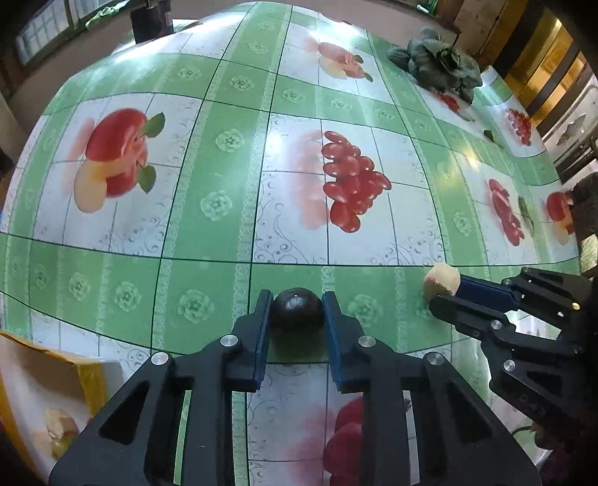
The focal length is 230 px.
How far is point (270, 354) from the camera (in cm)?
11.9
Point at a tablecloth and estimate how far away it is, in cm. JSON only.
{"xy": [209, 187], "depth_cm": 15.0}
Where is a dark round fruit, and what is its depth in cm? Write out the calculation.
Position in the image: (296, 308)
Edges: (296, 287), (296, 331)
Span in the image = 331 - 287 = 44 px
True span: about 2.2 cm
Distance from the camera = focal length * true span / span in the image = 230 * 2.2 / 44 = 11.5 cm
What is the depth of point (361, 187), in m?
0.165
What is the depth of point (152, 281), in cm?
12.5
